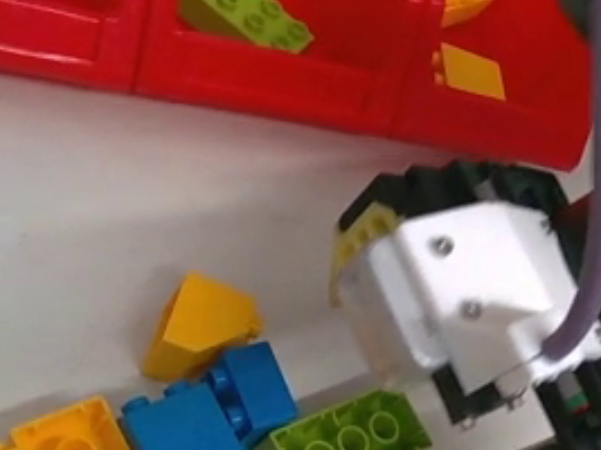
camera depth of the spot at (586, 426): 11 inches
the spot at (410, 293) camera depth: 9 inches
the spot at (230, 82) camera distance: 16 inches
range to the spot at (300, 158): 17 inches
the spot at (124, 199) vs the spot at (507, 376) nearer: the spot at (507, 376)
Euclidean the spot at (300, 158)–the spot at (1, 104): 5 inches
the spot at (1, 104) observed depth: 15 inches
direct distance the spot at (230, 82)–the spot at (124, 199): 3 inches
